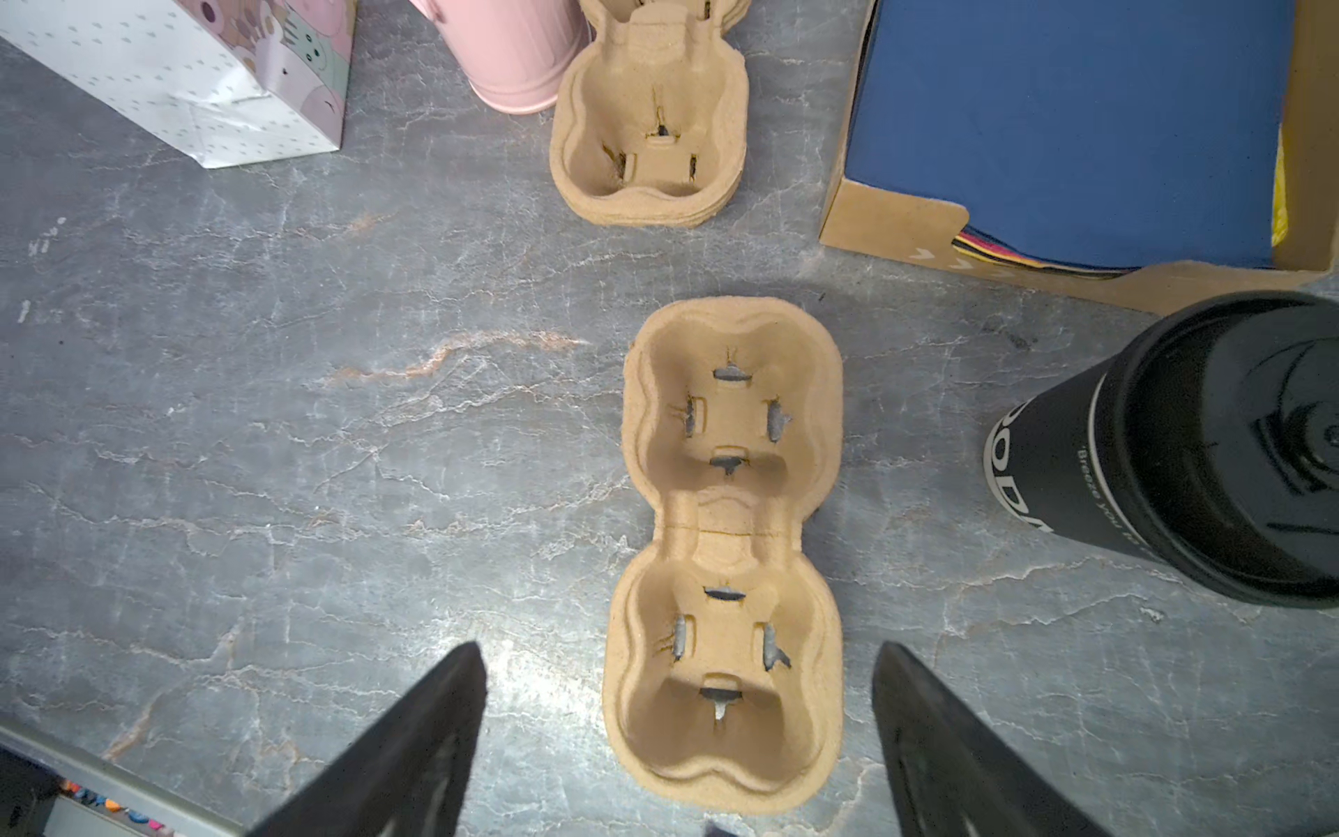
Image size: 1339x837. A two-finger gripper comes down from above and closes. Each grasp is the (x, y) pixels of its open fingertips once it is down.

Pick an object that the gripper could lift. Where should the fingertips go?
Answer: [[852, 239], [909, 187]]

